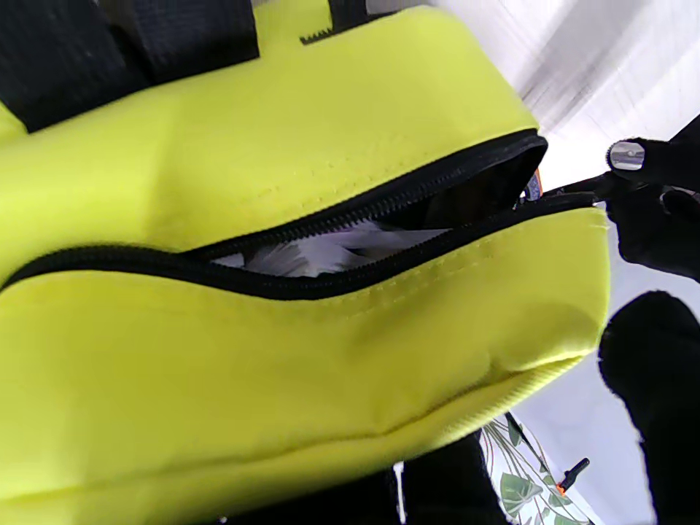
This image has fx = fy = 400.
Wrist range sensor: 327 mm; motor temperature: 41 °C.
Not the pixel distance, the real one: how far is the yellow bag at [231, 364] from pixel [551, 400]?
101.0 cm.
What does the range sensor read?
The wrist range sensor reads 327 mm.
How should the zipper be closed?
Hold the fabric steady and pull gently.
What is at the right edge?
Black gripper fingers
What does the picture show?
A bright yellow bag with a partly open black zipper shows some white material inside, with black gripper parts at the right.
